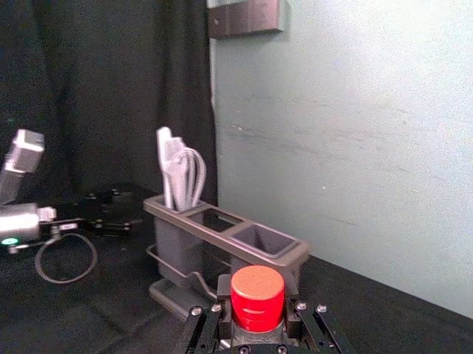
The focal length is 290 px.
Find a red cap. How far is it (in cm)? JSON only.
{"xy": [256, 290], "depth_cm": 12.6}
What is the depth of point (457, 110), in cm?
61.0
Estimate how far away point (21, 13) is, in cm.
68.2
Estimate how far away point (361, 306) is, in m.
0.45
